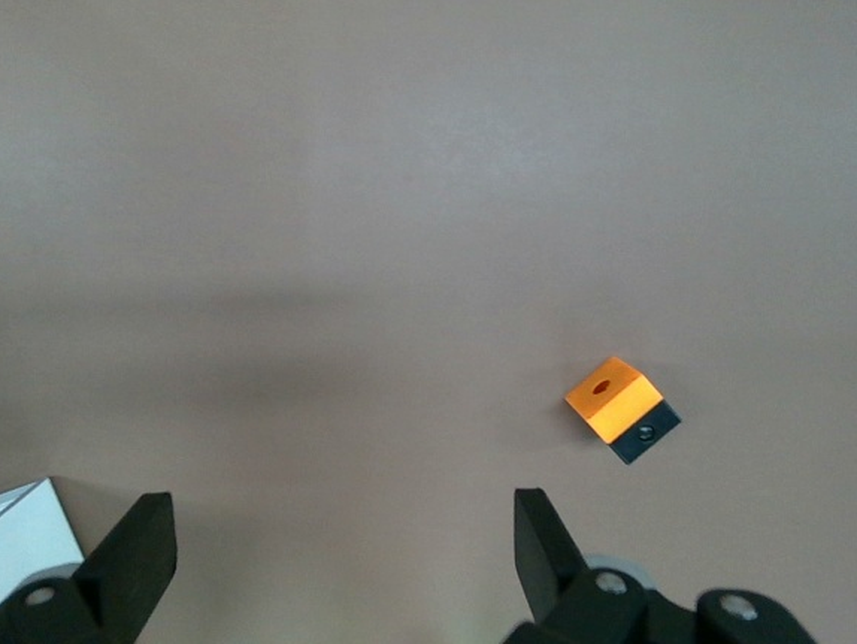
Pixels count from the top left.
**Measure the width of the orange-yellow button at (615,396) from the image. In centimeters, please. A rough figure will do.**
Approx. 7 cm

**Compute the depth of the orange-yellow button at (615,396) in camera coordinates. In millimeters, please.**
Approx. 561 mm

